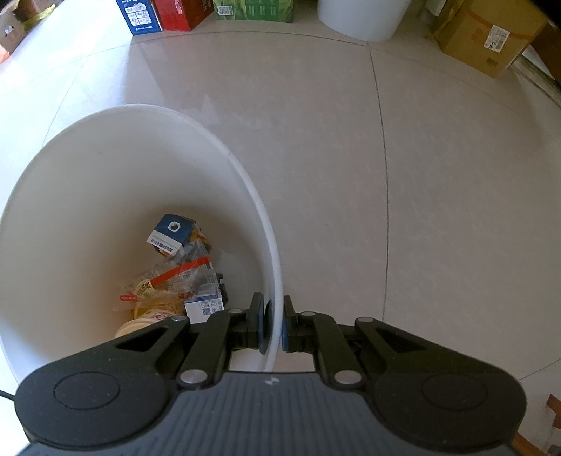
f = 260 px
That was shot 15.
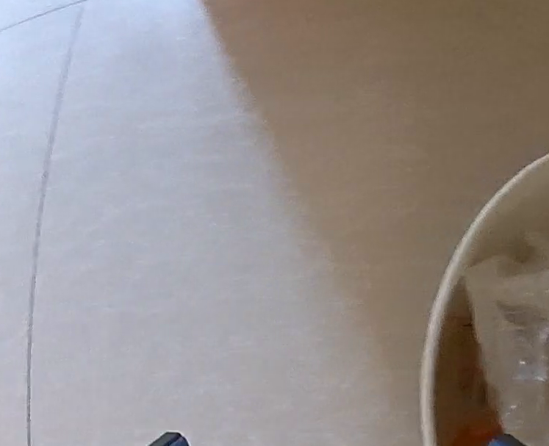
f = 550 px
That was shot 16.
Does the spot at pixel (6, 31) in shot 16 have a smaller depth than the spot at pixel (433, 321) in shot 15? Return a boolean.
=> False
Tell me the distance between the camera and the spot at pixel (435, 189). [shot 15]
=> Approximately 41 centimetres.
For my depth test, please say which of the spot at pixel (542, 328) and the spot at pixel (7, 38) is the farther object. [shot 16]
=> The spot at pixel (7, 38).
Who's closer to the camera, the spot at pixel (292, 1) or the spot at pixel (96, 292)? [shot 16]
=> The spot at pixel (96, 292).
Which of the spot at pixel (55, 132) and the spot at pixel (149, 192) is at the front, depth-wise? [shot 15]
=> The spot at pixel (149, 192).
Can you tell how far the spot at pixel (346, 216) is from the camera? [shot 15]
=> Approximately 41 centimetres.
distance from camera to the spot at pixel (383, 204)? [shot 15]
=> Approximately 41 centimetres.
